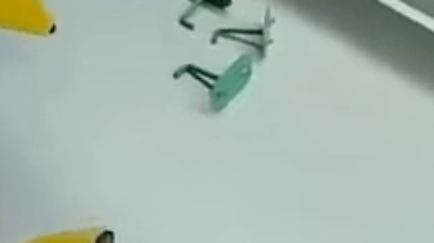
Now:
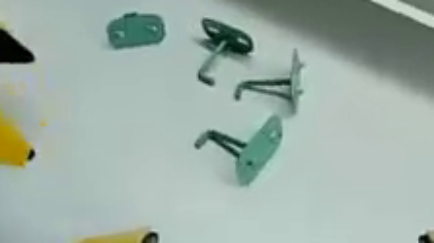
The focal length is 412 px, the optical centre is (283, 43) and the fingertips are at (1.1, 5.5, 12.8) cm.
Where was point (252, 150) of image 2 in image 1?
[223, 83]
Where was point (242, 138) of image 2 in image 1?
[215, 72]
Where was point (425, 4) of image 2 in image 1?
out of view
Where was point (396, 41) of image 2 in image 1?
[359, 15]
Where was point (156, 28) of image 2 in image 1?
out of view
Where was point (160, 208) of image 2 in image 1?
[135, 133]
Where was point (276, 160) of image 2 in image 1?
[245, 94]
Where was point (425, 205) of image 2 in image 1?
[383, 164]
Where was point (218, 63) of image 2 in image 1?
[199, 12]
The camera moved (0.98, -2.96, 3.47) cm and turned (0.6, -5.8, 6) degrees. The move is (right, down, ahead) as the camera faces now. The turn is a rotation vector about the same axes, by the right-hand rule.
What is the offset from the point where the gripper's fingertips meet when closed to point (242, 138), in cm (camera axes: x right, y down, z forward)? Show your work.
Same point in image 1: (215, 72)
Lens distortion: small
Without the rotation = (215, 72) rotated by (-0.6, 5.8, -6) degrees = (261, 81)
Shift in y = 81 − 138 = -57 px
Pixels from centre = 81 − 43 = 38 px
Depth = (focal length × move down − pixels from centre × move ahead) ÷ shift = (412 × (-2.96) − 38 × 3.47) ÷ (-57) = (-1219.52 − 131.86) ÷ (-57) = -1351.38 ÷ (-57) = 23.7 cm
Right of the camera = (x − centre x) × depth ÷ focal length = (242 − 283) × 23.7 ÷ 412 = -2.4 cm
Down from the camera = (y − centre y) × depth ÷ focal length = (138 − 43) × 23.7 ÷ 412 = 5.5 cm
From the fingertips = (right, down, depth) − fingertips = (-2.4, 5.5, 23.7) − (1.1, 5.5, 12.8) = (-3.5, 0.0, 10.9) cm
Between the fingers? no
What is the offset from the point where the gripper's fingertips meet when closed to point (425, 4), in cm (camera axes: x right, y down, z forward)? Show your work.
Same point in image 1: out of view, so can't triangulate
Estimated depth ≈ 34.1 cm
Right of the camera ≈ 12.3 cm
Down from the camera ≈ -3.4 cm
From the fingertips = (right, down, depth) − fingertips = (12.3, -3.4, 34.1) − (1.1, 5.5, 12.8) = (11.2, -8.9, 21.3) cm
Between the fingers? no
